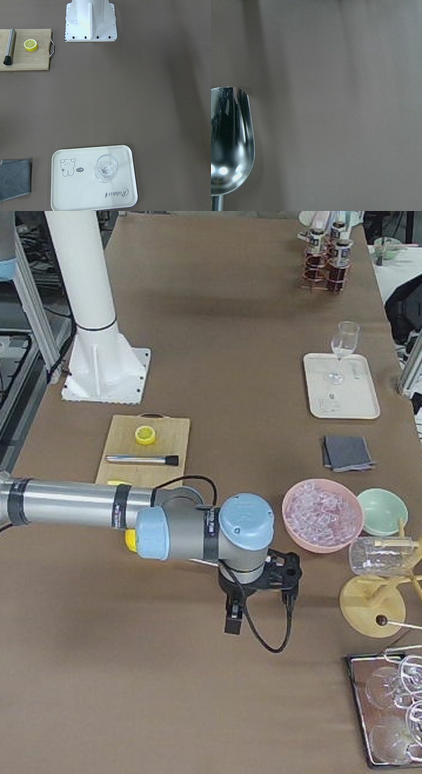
Estimate the distance that separates the steel scoop at 218,140 and the point at 291,132.
roughly 10.1 centimetres
Depth to the steel scoop at 218,140, please.
Maybe 26.5 centimetres.
Report the depth value at the point at 275,45.
The point at 275,45 sits about 30.8 centimetres away.
I'd like the distance from the camera to the point at 413,110.
Around 31.6 centimetres.
Camera distance of the point at 360,196?
That's 31.4 centimetres.
what is distance between the point at 268,38 and the point at 360,196
I'd say 28.0 centimetres.
